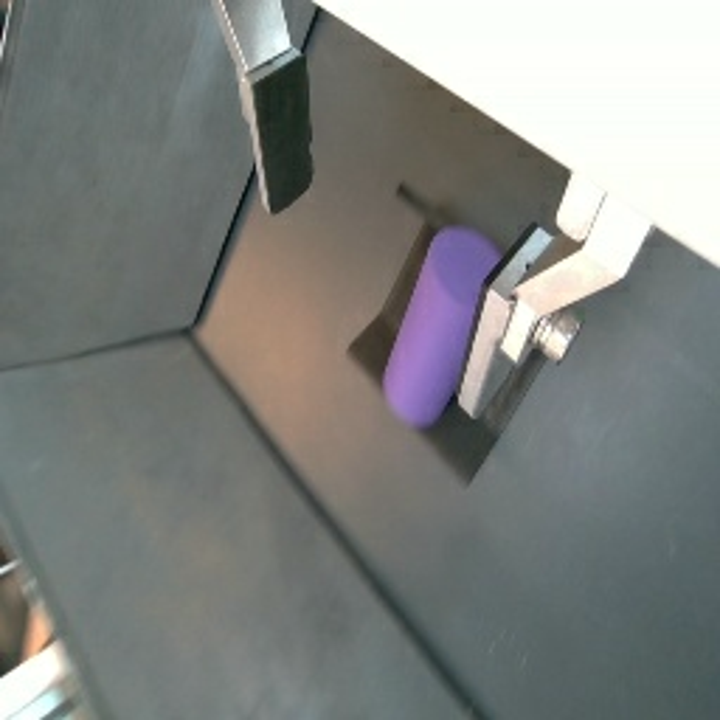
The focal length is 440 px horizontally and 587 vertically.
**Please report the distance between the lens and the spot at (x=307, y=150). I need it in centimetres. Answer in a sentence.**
The spot at (x=307, y=150) sits 15.8 centimetres from the camera.

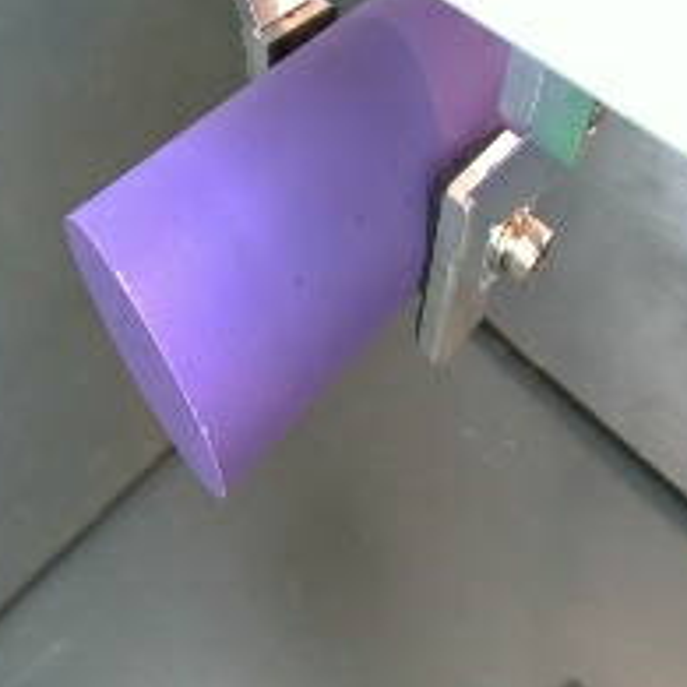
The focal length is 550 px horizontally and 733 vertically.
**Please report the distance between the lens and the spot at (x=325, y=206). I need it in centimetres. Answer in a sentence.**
The spot at (x=325, y=206) sits 11.4 centimetres from the camera.

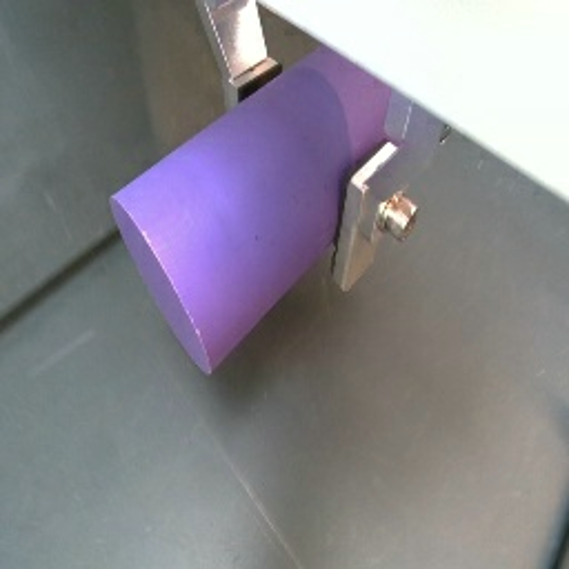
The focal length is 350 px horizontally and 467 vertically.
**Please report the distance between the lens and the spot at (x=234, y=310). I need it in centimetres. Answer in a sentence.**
The spot at (x=234, y=310) sits 11.5 centimetres from the camera.

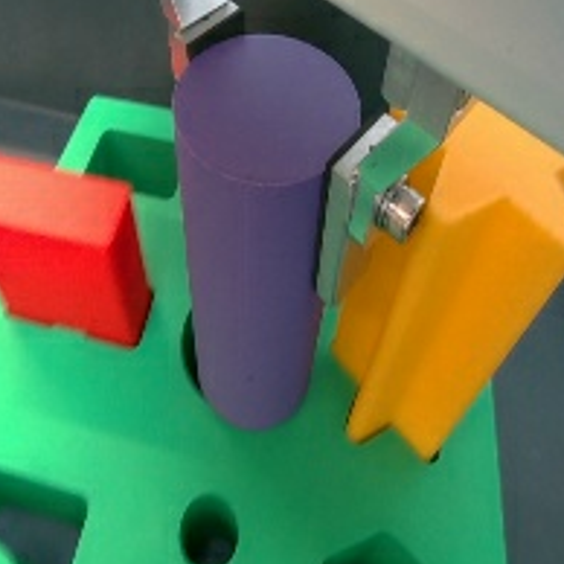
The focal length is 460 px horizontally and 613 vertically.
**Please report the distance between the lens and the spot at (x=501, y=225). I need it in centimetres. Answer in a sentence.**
The spot at (x=501, y=225) sits 11.6 centimetres from the camera.

